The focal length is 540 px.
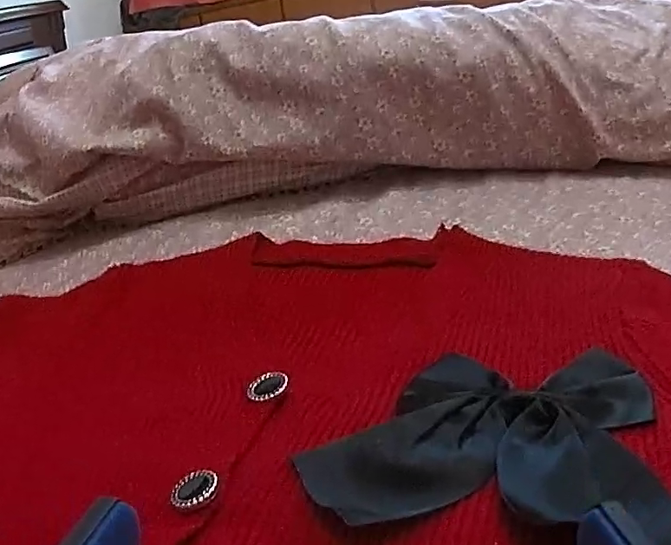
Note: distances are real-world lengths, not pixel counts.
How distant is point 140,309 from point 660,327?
325 mm

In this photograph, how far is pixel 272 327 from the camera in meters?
0.312

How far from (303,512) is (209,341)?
0.146 meters

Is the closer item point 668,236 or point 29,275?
point 668,236

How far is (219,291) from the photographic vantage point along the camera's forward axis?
13.95 inches

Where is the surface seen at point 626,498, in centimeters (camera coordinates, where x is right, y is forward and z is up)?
(9.6, 14.3, -7.1)

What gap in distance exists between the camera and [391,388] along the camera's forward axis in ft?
0.805

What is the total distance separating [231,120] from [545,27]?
12.52 inches

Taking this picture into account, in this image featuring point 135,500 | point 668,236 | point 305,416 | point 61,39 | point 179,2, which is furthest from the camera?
point 179,2

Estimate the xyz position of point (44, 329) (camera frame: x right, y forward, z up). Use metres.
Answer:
(-0.215, 0.350, -0.036)

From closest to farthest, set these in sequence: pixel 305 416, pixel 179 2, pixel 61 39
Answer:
pixel 305 416, pixel 61 39, pixel 179 2

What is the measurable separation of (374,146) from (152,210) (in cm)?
23.4

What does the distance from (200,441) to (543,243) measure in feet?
0.881

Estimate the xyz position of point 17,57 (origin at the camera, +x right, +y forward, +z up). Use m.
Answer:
(-1.159, 1.594, 0.835)

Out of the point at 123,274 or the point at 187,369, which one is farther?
the point at 123,274

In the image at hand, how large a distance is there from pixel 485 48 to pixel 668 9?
1.031 ft

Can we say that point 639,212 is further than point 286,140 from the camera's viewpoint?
No

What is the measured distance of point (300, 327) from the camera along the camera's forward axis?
0.306 metres

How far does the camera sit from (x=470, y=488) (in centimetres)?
17.6

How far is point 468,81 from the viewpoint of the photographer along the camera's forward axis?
44.8cm

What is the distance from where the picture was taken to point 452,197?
46.2 cm

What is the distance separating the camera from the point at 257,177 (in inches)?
20.06

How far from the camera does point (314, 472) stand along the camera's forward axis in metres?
0.196
